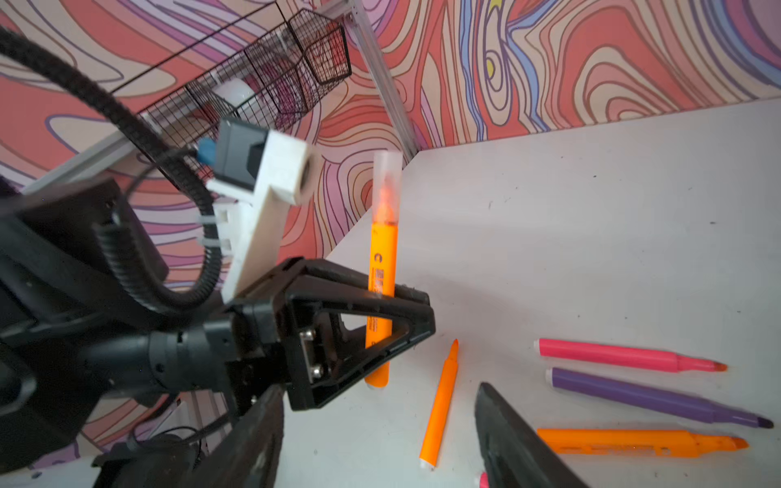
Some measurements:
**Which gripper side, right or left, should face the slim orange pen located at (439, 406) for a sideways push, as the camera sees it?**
right

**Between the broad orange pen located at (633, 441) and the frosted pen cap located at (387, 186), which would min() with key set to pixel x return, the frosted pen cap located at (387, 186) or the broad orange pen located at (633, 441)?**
the frosted pen cap

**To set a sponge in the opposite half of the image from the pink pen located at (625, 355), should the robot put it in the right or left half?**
left

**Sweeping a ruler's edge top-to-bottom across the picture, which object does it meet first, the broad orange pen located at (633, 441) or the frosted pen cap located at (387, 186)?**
the frosted pen cap

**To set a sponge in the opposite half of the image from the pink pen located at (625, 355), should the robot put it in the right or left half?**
left

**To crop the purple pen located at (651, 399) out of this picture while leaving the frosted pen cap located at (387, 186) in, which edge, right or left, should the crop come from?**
right

